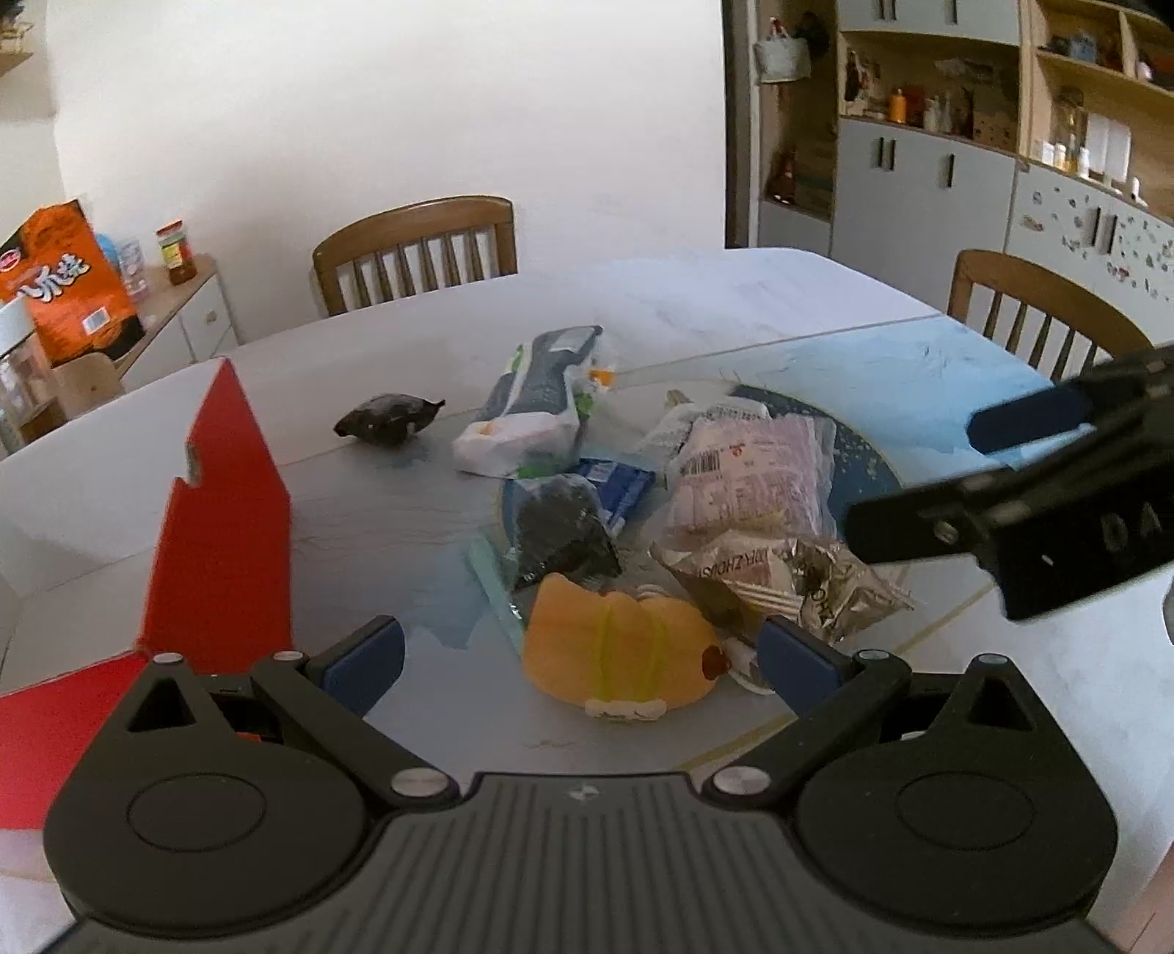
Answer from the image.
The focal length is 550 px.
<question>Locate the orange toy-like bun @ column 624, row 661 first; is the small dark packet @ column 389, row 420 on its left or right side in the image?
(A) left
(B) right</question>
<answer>(A) left</answer>
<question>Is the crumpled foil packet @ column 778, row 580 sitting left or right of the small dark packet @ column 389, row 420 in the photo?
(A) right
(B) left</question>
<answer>(A) right</answer>
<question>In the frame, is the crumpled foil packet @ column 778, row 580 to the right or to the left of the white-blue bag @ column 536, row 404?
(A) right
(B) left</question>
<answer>(A) right</answer>
